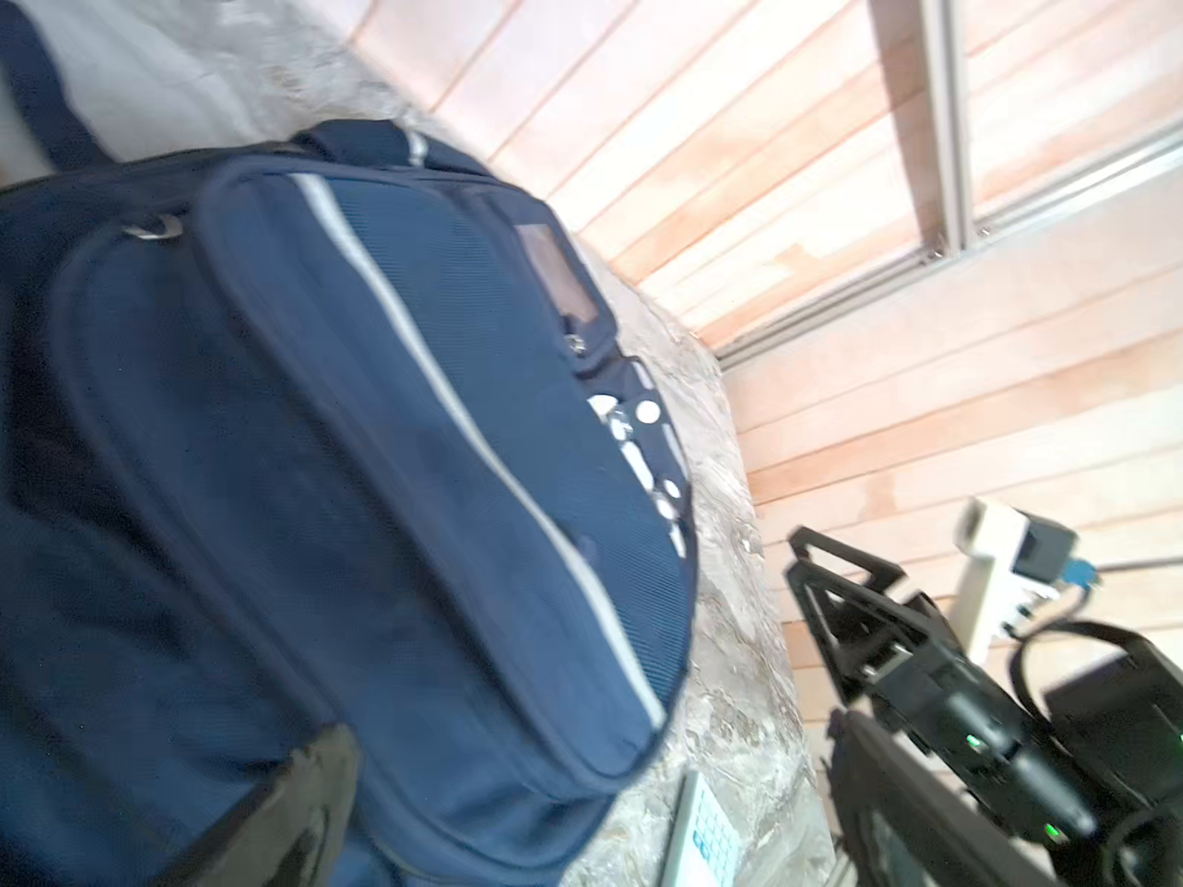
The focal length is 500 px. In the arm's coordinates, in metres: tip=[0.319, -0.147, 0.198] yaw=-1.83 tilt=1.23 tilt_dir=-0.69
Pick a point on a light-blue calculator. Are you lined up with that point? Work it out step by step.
Light-blue calculator: pixel (702, 837)
Going straight down, the gripper lands at: (393, 757)
Error right in the picture ≈ 0.359 m
Error up in the picture ≈ -0.040 m
Picture right, in the arm's axes = (cos(yaw), sin(yaw)) = (cos(-1.83), sin(-1.83)) = (-0.256, -0.967)
Picture up, in the arm's axes = (-sin(yaw), cos(yaw)) = (0.967, -0.256)
Move = error right × picture right + error up × picture up = 0.359 × (-0.256, -0.967) + (-0.040) × (0.967, -0.256) = (-0.131, -0.337) m
Goal = tip + move = (0.319, -0.147) + (-0.131, -0.337) = (0.188, -0.484) m
Distance to move = √((-0.131)² + (-0.337)²) = 0.362 m
Lined up (within 0.02 m)? 0.362 ≥ 0.02, so no
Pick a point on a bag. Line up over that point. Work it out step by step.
Bag: pixel (242, 461)
Going straight down, the gripper lands at: (393, 757)
Error right in the picture ≈ -0.055 m
Error up in the picture ≈ 0.062 m
Picture right, in the arm's axes = (cos(yaw), sin(yaw)) = (cos(-1.83), sin(-1.83)) = (-0.256, -0.967)
Picture up, in the arm's axes = (-sin(yaw), cos(yaw)) = (0.967, -0.256)
Move = error right × picture right + error up × picture up = -0.055 × (-0.256, -0.967) + 0.062 × (0.967, -0.256) = (0.074, 0.037) m
Goal = tip + move = (0.319, -0.147) + (0.074, 0.037) = (0.393, -0.110) m
Distance to move = √(0.074² + 0.037²) = 0.083 m
Lined up before moving (within 0.02 m)? 0.083 ≥ 0.02, so no
